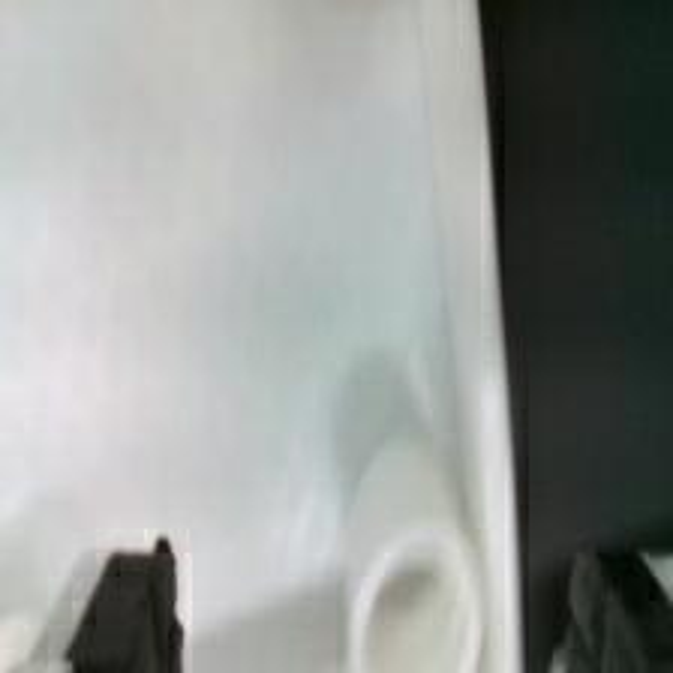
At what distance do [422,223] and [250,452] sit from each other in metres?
0.091

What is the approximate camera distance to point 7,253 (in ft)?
0.616

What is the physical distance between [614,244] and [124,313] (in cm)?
20.2

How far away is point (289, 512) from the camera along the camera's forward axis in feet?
0.688

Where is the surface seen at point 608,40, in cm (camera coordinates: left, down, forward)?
(-10.3, -6.3, 18.4)

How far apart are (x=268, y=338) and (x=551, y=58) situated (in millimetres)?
128

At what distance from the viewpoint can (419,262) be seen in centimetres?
19.6

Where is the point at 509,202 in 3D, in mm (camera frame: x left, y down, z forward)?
(-68, -29, 193)

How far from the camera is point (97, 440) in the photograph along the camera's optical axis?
20.1 cm

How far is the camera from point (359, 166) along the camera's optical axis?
7.40 inches

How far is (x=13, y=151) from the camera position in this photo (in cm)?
18.1

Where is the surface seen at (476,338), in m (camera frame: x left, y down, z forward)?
(-0.057, 0.002, 0.202)

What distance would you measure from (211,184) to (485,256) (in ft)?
0.367

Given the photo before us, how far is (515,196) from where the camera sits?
19.3cm

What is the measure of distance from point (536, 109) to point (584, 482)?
3.87 inches

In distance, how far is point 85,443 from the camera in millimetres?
200

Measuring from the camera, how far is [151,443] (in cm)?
20.2

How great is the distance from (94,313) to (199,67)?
71 mm
